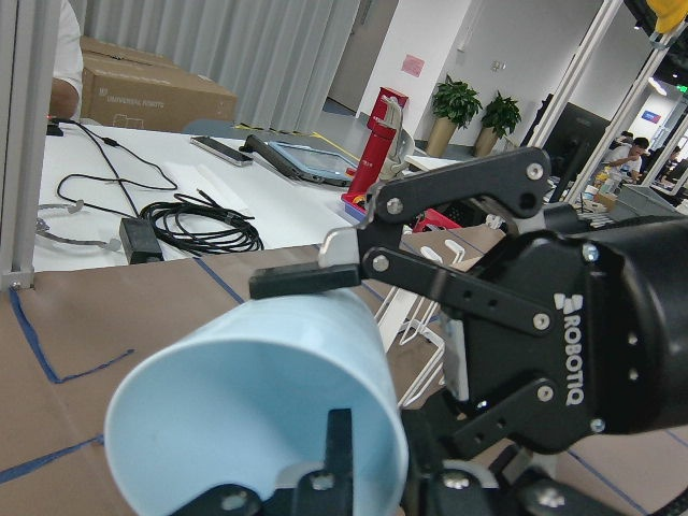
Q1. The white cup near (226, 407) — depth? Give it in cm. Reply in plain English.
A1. 18.5 cm from the camera.

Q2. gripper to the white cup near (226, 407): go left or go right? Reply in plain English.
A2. left

